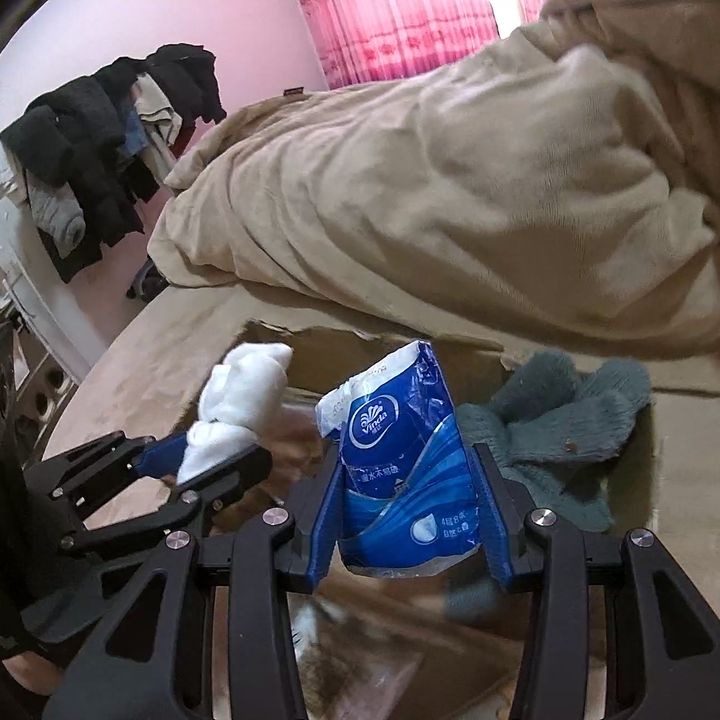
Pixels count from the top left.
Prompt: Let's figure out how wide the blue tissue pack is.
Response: 38 millimetres

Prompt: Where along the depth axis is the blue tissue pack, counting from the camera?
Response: 98 millimetres

